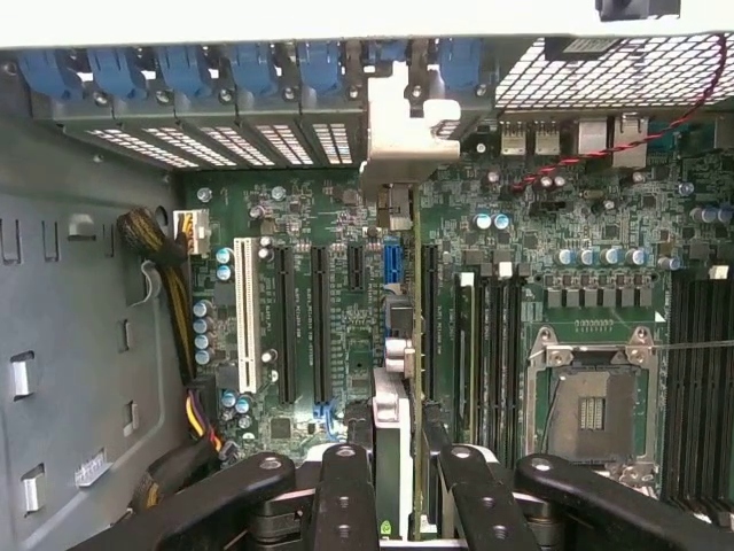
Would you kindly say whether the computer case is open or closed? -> The case is open, with its insides exposed.
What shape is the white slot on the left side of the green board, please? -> It is a long, narrow rectangle.
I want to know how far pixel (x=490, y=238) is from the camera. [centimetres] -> 25.4 centimetres
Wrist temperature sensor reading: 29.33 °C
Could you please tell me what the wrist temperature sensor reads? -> The wrist temperature sensor reads 29.33 °C.
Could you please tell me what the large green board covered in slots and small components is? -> It is a computer motherboard.
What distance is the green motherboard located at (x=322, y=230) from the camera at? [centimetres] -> 25.4 centimetres
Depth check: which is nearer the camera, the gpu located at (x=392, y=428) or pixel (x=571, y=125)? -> the gpu located at (x=392, y=428)
